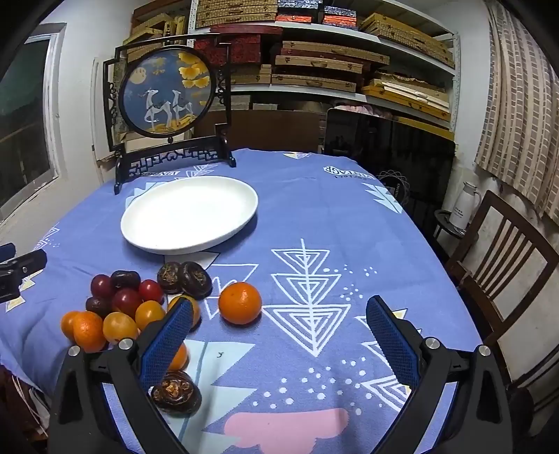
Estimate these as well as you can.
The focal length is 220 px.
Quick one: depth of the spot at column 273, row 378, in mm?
Measured from the camera, the spot at column 273, row 378 is 163 millimeters away.
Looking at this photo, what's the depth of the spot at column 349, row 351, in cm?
Relative to the camera, the spot at column 349, row 351 sits at a depth of 18.7 centimeters.
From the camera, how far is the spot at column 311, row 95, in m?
The distance between the lens and the spot at column 311, row 95 is 1.180 meters.
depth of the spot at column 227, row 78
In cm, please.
Seen from the camera, the spot at column 227, row 78 lies at a depth of 52.3 centimeters.
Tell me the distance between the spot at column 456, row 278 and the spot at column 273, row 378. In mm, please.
The actual distance between the spot at column 456, row 278 and the spot at column 273, row 378 is close to 764 millimeters.
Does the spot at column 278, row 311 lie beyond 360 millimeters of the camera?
Nope
